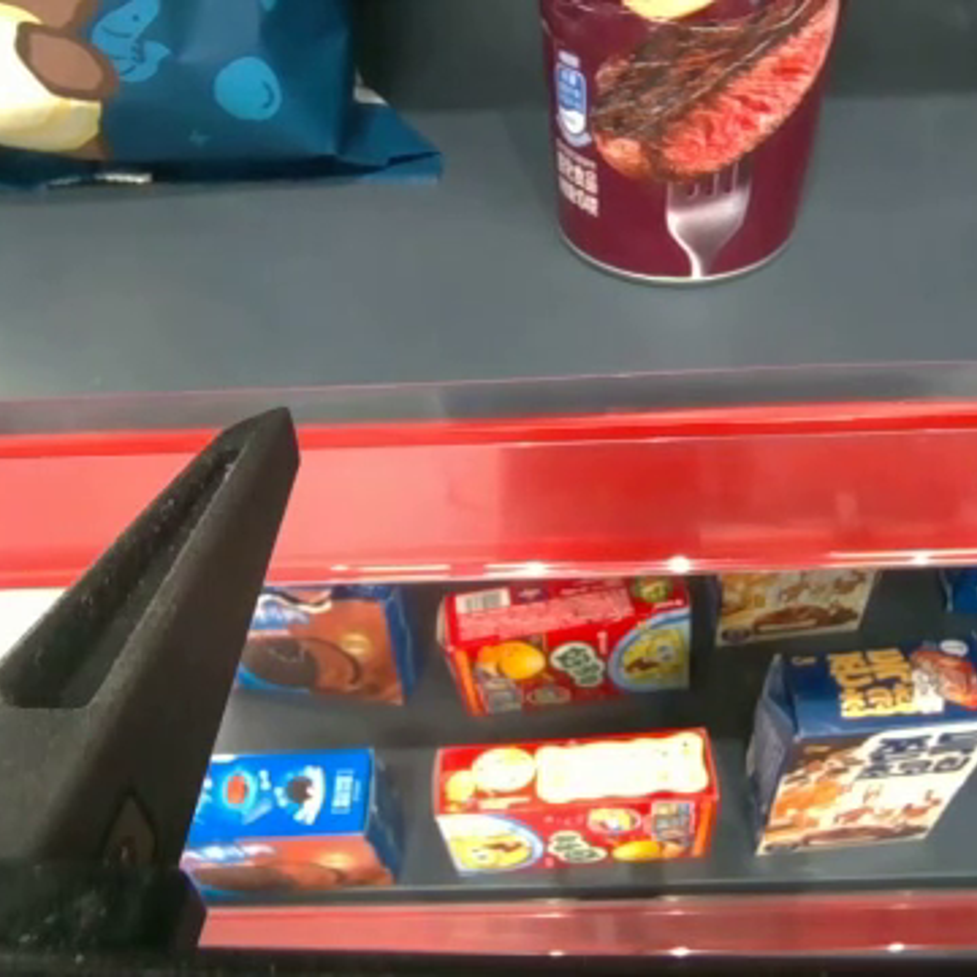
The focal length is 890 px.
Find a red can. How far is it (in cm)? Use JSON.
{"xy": [687, 77], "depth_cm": 18.5}
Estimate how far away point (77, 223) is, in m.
0.242
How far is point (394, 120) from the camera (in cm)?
26.7
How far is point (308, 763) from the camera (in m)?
0.465
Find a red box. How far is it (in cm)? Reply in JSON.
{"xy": [603, 799], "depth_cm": 44.9}
